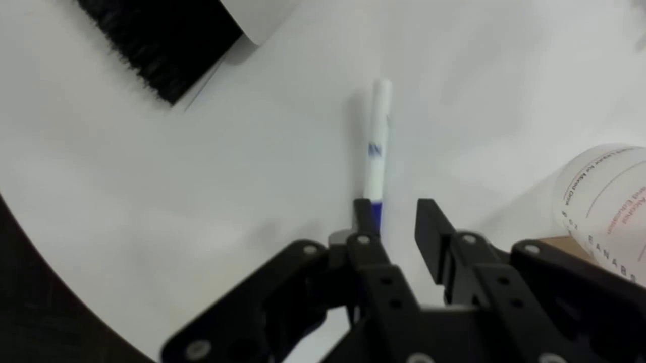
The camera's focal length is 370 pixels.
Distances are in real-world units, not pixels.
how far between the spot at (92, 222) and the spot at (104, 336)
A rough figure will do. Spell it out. one hundred eighteen centimetres
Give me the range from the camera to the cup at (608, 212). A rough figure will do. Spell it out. nineteen centimetres
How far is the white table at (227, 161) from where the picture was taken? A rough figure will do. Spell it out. twenty-four centimetres
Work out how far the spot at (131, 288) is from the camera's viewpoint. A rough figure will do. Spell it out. twenty-seven centimetres
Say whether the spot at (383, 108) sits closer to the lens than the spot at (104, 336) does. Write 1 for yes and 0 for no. 1
